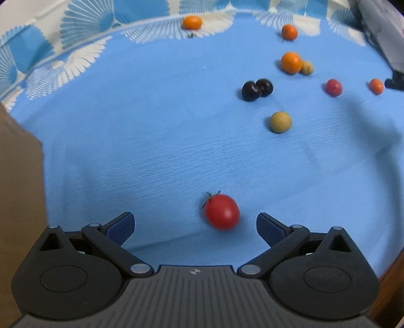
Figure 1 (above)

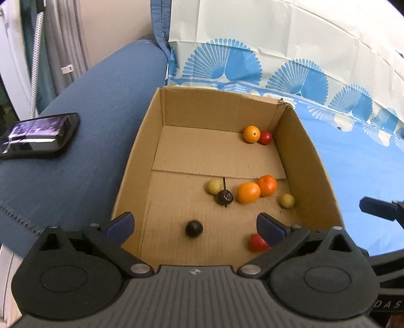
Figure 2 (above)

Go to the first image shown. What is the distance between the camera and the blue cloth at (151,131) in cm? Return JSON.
{"result_cm": 22.2}
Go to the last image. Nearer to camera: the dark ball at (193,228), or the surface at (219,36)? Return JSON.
{"result": "dark ball at (193,228)"}
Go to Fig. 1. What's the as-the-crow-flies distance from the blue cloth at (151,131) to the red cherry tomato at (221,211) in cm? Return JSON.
{"result_cm": 12.8}
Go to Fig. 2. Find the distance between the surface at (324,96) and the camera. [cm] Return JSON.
{"result_cm": 58.4}
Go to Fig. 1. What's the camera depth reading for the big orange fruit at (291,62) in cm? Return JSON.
{"result_cm": 24.3}
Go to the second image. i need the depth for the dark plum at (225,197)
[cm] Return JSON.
{"result_cm": 30.5}
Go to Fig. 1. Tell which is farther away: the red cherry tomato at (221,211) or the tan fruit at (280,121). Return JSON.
{"result": "tan fruit"}
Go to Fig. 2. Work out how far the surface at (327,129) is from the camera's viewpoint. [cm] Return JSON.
{"result_cm": 51.8}
